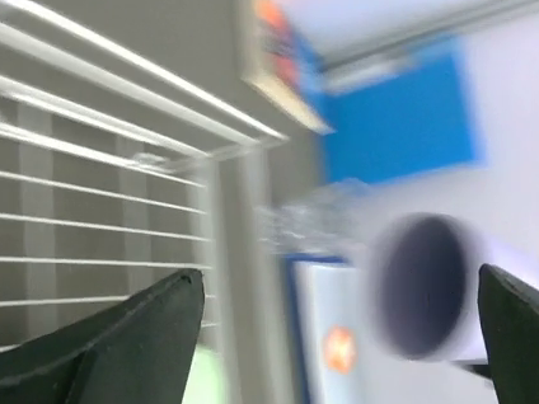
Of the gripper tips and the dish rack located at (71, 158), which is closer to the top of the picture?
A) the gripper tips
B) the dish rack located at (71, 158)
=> B
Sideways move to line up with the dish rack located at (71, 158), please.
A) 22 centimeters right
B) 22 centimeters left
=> B
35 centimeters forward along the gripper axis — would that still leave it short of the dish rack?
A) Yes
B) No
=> B
